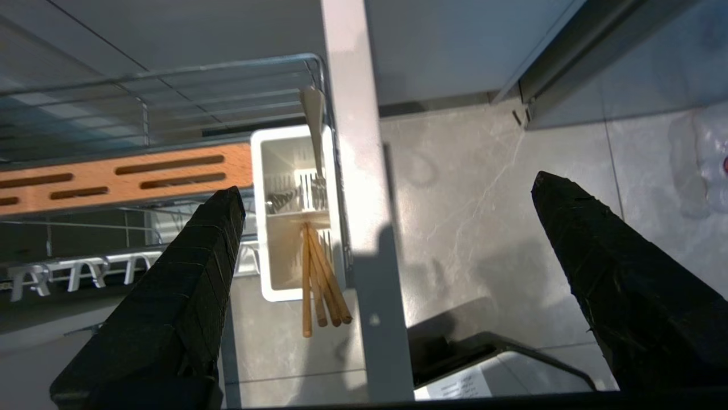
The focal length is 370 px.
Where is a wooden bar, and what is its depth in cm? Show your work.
Location: (125, 181)
Endpoints: (122, 158), (127, 201)
Size in pixels = √((127 − 122)² + (201 − 158)²) = 43 px
True size ≈ 4.2 cm
Depth = focal length × true size / size in pixels = 370 × 4.2 / 43 = 36.1 cm
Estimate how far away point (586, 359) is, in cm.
84.3
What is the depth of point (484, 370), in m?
0.623
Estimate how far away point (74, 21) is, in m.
0.433
